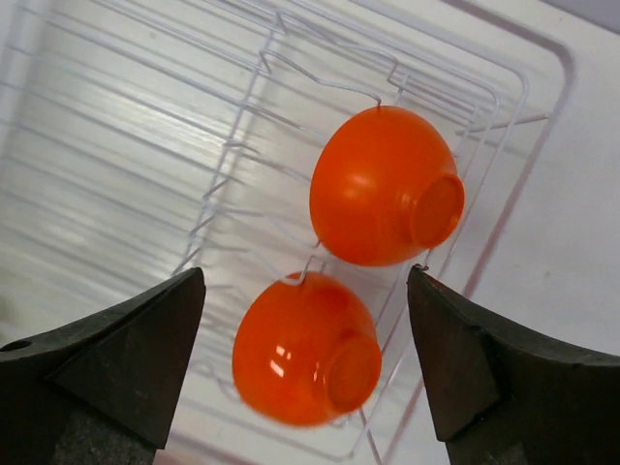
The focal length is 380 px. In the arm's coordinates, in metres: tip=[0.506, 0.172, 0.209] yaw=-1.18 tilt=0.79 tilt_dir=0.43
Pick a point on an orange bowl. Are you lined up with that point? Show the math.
Orange bowl: pixel (306, 354)
Where the gripper would land, going straight down: (317, 245)
Gap right in the picture: about -0.006 m
Gap up in the picture: about -0.064 m
Picture right, in the arm's axes = (cos(yaw), sin(yaw)) = (cos(-1.18), sin(-1.18)) = (0.381, -0.925)
Picture up, in the arm's axes = (-sin(yaw), cos(yaw)) = (0.925, 0.381)
Move = gap right * picture right + gap up * picture up = -0.006 * (0.381, -0.925) + (-0.064) * (0.925, 0.381) = (-0.061, -0.019) m
Target = tip + move = (0.506, 0.172) + (-0.061, -0.019) = (0.445, 0.153) m
Distance to move = sqrt((-0.061)^2 + (-0.019)^2) = 0.064 m
Lined up (within 0.02 m)? 0.064 >= 0.02, so no
